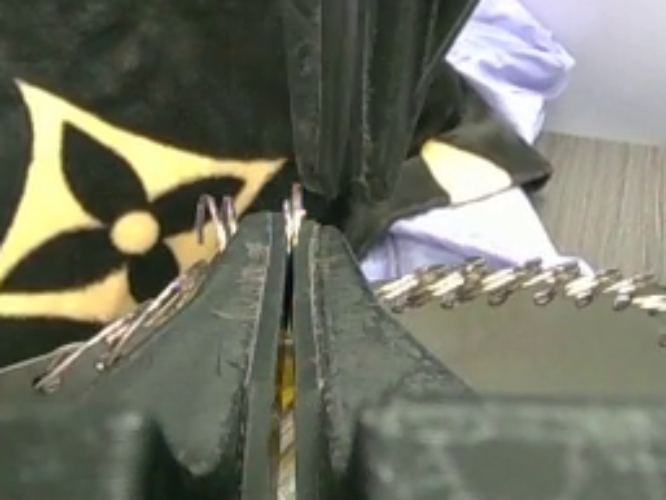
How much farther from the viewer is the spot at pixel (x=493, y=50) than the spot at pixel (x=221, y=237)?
From the viewpoint, the spot at pixel (x=493, y=50) is farther than the spot at pixel (x=221, y=237) by approximately 6.8 in.
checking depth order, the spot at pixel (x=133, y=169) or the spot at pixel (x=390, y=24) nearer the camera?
Looking at the spot at pixel (x=133, y=169) and the spot at pixel (x=390, y=24), what sits nearer the lens is the spot at pixel (x=390, y=24).
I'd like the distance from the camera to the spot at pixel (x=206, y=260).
The spot at pixel (x=206, y=260) appears at a camera distance of 18.6 in.
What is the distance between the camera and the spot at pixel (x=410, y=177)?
The camera depth at the spot at pixel (x=410, y=177) is 22.5 in.
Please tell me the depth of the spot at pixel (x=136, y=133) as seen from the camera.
The depth of the spot at pixel (x=136, y=133) is 17.7 in.
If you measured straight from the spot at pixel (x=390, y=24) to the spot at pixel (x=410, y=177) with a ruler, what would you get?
distance from the spot at pixel (x=390, y=24) to the spot at pixel (x=410, y=177) is roughly 15.8 in
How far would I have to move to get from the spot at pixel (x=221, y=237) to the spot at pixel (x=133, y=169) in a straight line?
The distance separating the spot at pixel (x=221, y=237) and the spot at pixel (x=133, y=169) is roughly 2.3 in.
